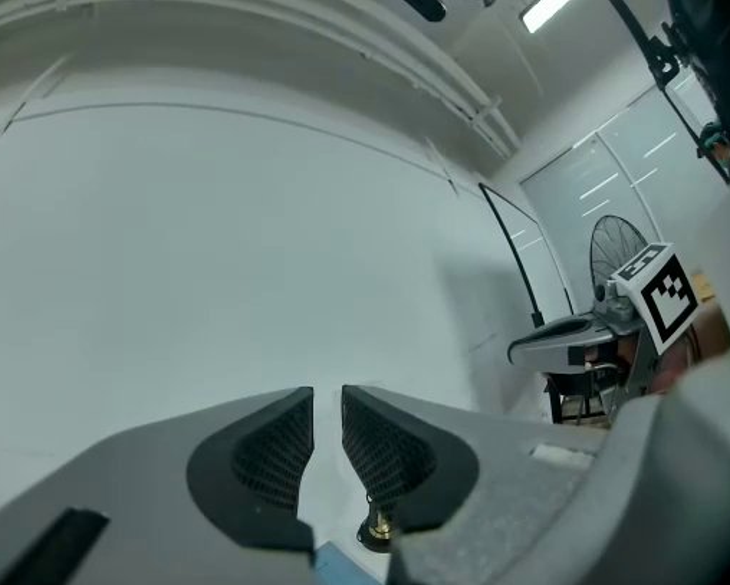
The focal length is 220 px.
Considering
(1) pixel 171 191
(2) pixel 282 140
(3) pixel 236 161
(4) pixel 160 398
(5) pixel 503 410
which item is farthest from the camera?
(5) pixel 503 410

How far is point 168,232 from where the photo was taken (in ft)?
1.21

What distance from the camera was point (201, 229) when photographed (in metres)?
0.42

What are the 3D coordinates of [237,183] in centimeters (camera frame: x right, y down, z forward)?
(-35.2, -30.7, 49.6)

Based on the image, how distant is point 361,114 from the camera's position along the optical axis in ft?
3.09

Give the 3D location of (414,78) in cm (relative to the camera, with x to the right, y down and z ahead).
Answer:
(33.9, -122.6, 92.5)

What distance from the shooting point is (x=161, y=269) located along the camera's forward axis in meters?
0.35

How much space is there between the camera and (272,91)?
658 millimetres

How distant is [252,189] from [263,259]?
22.3 cm

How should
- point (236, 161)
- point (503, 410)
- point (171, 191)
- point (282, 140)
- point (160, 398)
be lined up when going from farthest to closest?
point (503, 410) > point (282, 140) > point (236, 161) > point (171, 191) > point (160, 398)

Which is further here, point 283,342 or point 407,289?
point 407,289

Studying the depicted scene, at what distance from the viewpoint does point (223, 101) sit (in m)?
0.52

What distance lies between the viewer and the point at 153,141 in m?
0.36

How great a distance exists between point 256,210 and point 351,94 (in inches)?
41.67

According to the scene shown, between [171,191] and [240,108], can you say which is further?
[240,108]

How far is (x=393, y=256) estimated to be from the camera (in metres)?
0.74

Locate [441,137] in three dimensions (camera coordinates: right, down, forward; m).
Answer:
(0.659, -1.226, 1.482)

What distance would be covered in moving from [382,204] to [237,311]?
0.63 metres

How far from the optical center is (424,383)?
0.67 meters

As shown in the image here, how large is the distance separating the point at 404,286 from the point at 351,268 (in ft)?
0.66

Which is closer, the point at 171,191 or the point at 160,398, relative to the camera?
the point at 160,398

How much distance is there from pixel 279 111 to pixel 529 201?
6.896 feet

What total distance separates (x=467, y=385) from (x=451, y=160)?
4.734ft
